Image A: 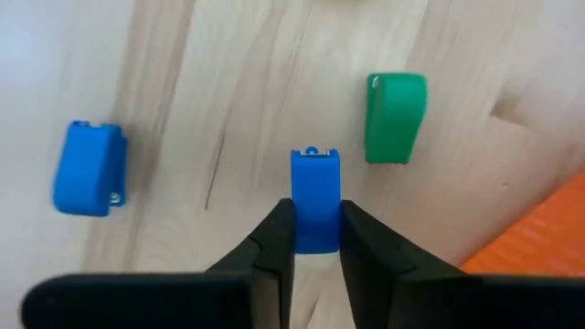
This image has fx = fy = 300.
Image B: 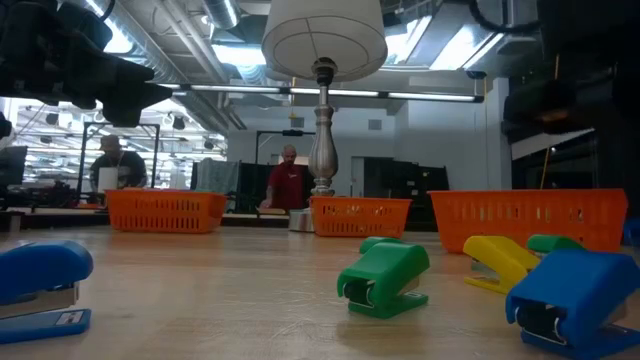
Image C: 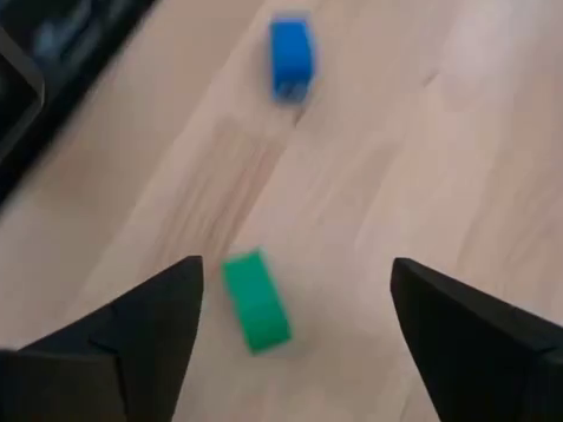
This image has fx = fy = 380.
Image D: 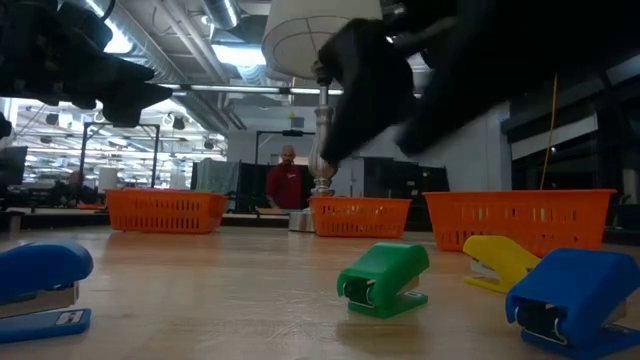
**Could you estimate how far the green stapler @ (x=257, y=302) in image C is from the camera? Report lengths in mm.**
approximately 142 millimeters

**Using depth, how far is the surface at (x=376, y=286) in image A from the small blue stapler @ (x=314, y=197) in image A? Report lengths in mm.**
approximately 36 millimeters

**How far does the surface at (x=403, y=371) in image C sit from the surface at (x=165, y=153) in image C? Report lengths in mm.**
approximately 140 millimeters

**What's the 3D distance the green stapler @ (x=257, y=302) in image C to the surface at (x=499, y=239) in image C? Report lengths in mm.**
approximately 118 millimeters

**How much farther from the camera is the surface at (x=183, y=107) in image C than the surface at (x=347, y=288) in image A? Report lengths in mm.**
90 millimeters

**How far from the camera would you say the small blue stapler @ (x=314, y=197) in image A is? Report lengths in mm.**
approximately 97 millimeters

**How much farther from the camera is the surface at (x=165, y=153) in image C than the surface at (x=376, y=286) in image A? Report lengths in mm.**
105 millimeters

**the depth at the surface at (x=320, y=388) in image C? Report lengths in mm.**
approximately 155 millimeters

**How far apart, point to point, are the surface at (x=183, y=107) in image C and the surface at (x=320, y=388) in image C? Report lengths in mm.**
approximately 138 millimeters

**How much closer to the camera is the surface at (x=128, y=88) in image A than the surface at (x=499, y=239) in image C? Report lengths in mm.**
53 millimeters

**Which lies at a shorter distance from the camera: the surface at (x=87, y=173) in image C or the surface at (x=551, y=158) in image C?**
the surface at (x=87, y=173) in image C

